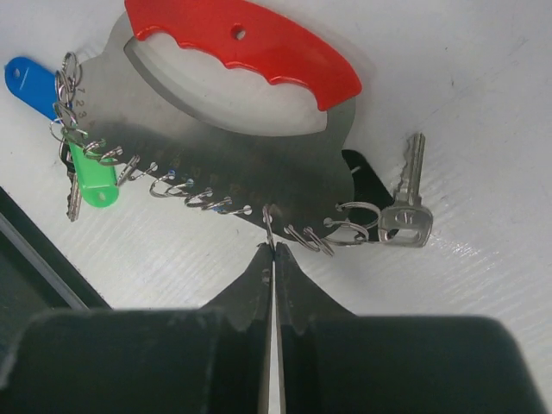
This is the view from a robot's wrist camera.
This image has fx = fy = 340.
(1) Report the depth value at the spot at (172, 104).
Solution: 16.3cm or so.
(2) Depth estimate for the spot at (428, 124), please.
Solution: The camera is 14.6cm from the spot at (428, 124).
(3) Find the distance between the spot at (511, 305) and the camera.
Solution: Somewhere near 15.7cm.
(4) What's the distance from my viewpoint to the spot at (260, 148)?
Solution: Somewhere near 15.7cm.
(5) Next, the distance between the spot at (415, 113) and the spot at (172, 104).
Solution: Roughly 11.3cm in a straight line.
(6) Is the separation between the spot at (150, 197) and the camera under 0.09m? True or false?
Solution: False
